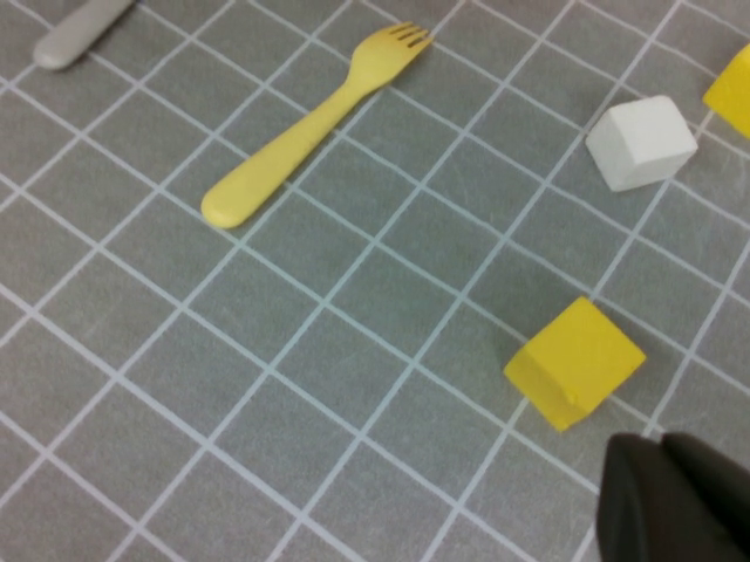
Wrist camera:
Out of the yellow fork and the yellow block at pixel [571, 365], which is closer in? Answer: the yellow block
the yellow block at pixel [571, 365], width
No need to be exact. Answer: 5 cm
